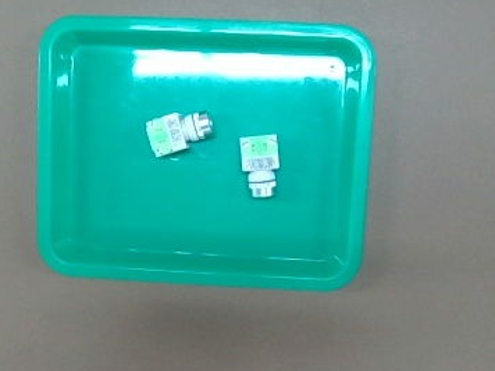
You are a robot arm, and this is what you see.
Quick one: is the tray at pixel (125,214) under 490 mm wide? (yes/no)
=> yes
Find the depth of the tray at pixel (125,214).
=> 57.8 cm
